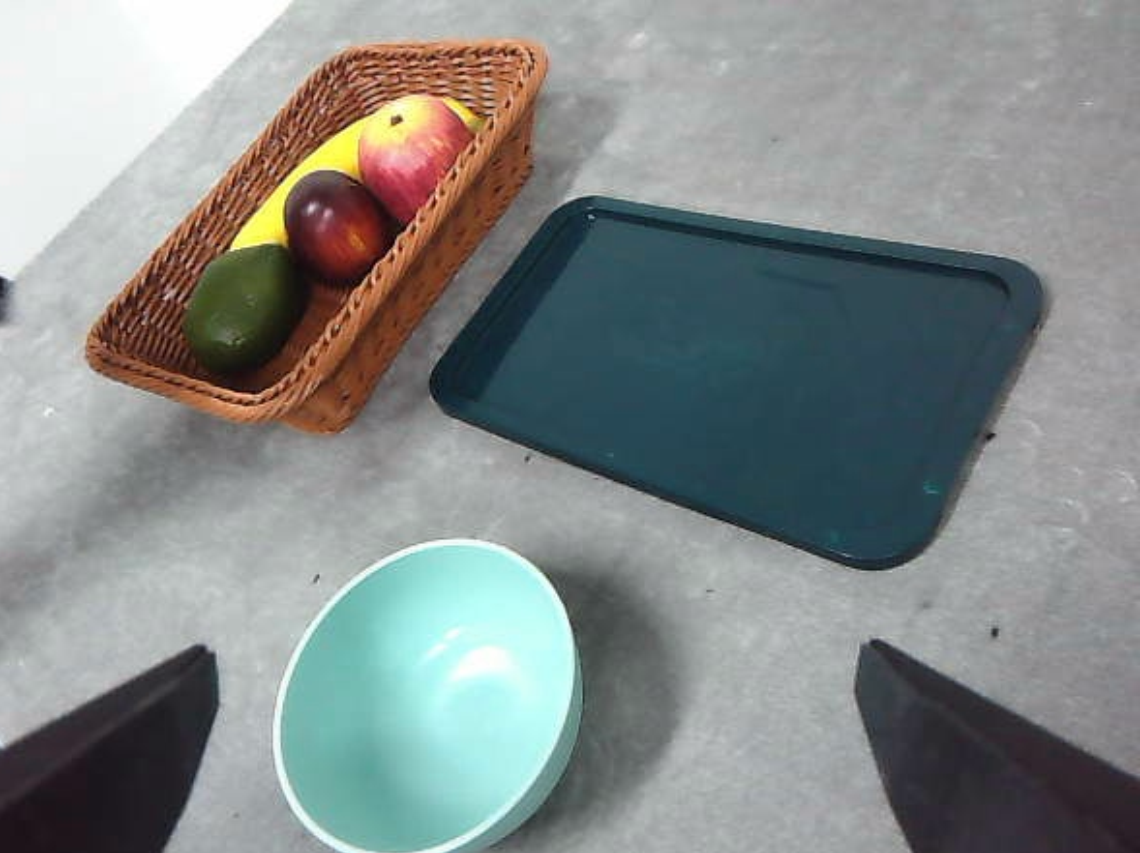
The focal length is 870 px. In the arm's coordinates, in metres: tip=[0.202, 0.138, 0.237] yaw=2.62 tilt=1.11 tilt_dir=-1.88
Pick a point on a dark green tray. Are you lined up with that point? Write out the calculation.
Dark green tray: pixel (794, 385)
Spot straight below the gripper: below the image
Error right in the image: about 0.043 m
Error up in the image: about 0.223 m
Image right, in the arm's axes = (cos(yaw), sin(yaw)) = (cos(2.62), sin(2.62)) = (-0.867, 0.498)
Image up, in the arm's axes = (-sin(yaw), cos(yaw)) = (-0.498, -0.867)
Move = error right * image right + error up * image up = 0.043 * (-0.867, 0.498) + 0.223 * (-0.498, -0.867) = (-0.148, -0.172) m
New position = tip + move = (0.202, 0.138) + (-0.148, -0.172) = (0.054, -0.034) m
Length of the move = sqrt((-0.148)^2 + (-0.172)^2) = 0.227 m
Lined up (within 0.02 m)? 0.227 >= 0.02, so no
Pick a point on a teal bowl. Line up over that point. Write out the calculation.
Teal bowl: pixel (428, 705)
Spot straight below the gripper: below the image
Error right in the image: about -0.132 m
Error up in the image: about 0.101 m
Image right, in the arm's axes = (cos(yaw), sin(yaw)) = (cos(2.62), sin(2.62)) = (-0.867, 0.498)
Image up, in the arm's axes = (-sin(yaw), cos(yaw)) = (-0.498, -0.867)
Move = error right * image right + error up * image up = -0.132 * (-0.867, 0.498) + 0.101 * (-0.498, -0.867) = (0.064, -0.153) m
New position = tip + move = (0.202, 0.138) + (0.064, -0.153) = (0.266, -0.015) m
Length of the move = sqrt(0.064^2 + (-0.153)^2) = 0.166 m
Lined up to begin with (within 0.02 m)? 0.166 >= 0.02, so no
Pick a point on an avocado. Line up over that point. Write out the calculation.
Avocado: pixel (242, 310)
Spot straight below the gripper: below the image
Error right in the image: about -0.239 m
Error up in the image: about 0.331 m
Image right, in the arm's axes = (cos(yaw), sin(yaw)) = (cos(2.62), sin(2.62)) = (-0.867, 0.498)
Image up, in the arm's axes = (-sin(yaw), cos(yaw)) = (-0.498, -0.867)
Move = error right * image right + error up * image up = -0.239 * (-0.867, 0.498) + 0.331 * (-0.498, -0.867) = (0.042, -0.406) m
New position = tip + move = (0.202, 0.138) + (0.042, -0.406) = (0.244, -0.268) m
Length of the move = sqrt(0.042^2 + (-0.406)^2) = 0.408 m
Lined up to begin with (within 0.02 m)? 0.408 >= 0.02, so no
